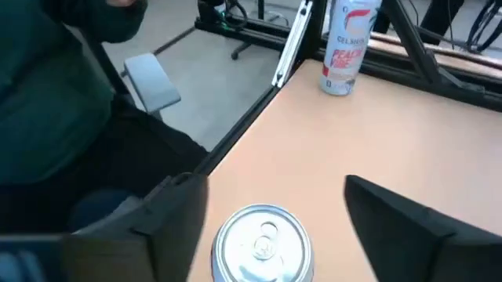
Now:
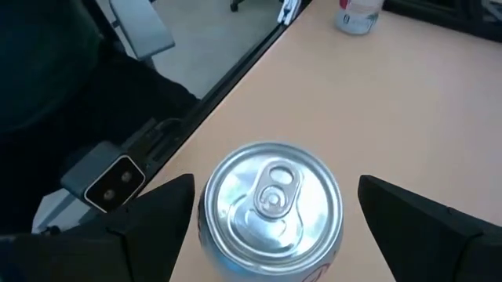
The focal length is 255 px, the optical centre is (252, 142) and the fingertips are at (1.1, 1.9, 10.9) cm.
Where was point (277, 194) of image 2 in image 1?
[266, 242]
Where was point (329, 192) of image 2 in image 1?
[301, 238]
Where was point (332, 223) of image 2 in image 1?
[304, 262]
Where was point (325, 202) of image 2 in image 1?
[299, 246]
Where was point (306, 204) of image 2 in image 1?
[285, 248]
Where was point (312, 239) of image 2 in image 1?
[291, 274]
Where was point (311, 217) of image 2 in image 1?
[289, 258]
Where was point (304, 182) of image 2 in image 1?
[284, 232]
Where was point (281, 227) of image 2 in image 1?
[269, 266]
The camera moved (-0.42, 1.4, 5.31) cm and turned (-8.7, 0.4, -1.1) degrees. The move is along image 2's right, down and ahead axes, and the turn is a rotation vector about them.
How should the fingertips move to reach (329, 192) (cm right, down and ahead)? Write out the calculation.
Match in image 1: (301, 238)
Lens distortion: small
Corrected for the turn = (301, 238) rotated by (8.7, -0.4, 1.1) degrees = (296, 197)
Shift in x = 296 - 329 = -33 px
Pixels from centre = 296 - 252 = 44 px
Depth = (focal length * move right - pixels from centre * move ahead) / shift = (255 * (-0.42) - 44 * 5.31) / (-33) = (-107.1 - 233.64) / (-33) = -340.74 / (-33) = 10.3 cm
Right of the camera = (x - centre x) * depth / focal length = (329 - 252) * 10.3 / 255 = 3.1 cm
Down from the camera = (y - centre y) * depth / focal length = (192 - 142) * 10.3 / 255 = 2.0 cm
From the fingertips = (right, down, depth) - fingertips = (3.1, 2.0, 10.3) - (1.1, 1.9, 10.9) = (2.0, 0.1, -0.6) cm
Between the fingers? maybe
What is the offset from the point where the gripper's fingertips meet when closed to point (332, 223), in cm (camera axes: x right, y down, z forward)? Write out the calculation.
Match in image 1: (304, 262)
Lens distortion: small
Corrected for the turn = (304, 262) rotated by (8.7, -0.4, 1.1) degrees = (297, 218)
Shift in x = 297 - 332 = -35 px
Pixels from centre = 297 - 252 = 45 px
Depth = (focal length * move right - pixels from centre * move ahead) / shift = (255 * (-0.42) - 45 * 5.31) / (-35) = (-107.1 - 238.95) / (-35) = -346.05 / (-35) = 9.9 cm
Right of the camera = (x - centre x) * depth / focal length = (332 - 252) * 9.9 / 255 = 3.1 cm
Down from the camera = (y - centre y) * depth / focal length = (223 - 142) * 9.9 / 255 = 3.1 cm
From the fingertips = (right, down, depth) - fingertips = (3.1, 3.1, 9.9) - (1.1, 1.9, 10.9) = (2.0, 1.2, -1.0) cm
Between the fingers? maybe
